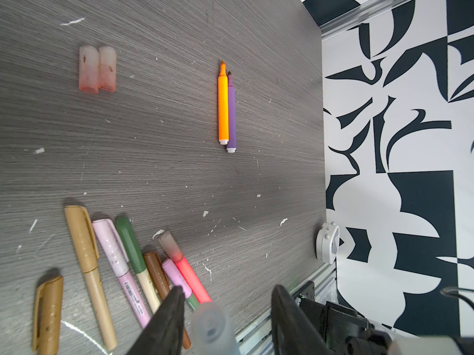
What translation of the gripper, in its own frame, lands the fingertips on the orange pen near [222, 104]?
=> Left: 0.1 centimeters, then up: 3.9 centimeters, then forward: 27.6 centimeters.
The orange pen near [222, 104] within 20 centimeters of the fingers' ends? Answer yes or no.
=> No.
